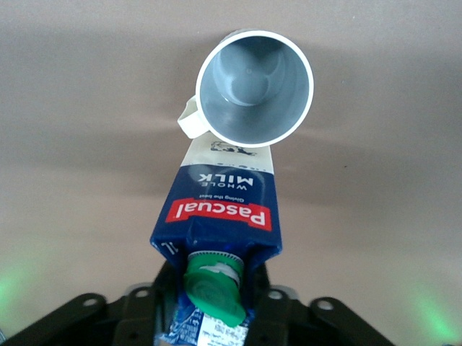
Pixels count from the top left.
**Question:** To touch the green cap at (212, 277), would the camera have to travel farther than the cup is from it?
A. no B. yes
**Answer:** A

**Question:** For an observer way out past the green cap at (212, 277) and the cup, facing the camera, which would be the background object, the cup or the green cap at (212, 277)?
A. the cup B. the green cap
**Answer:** B

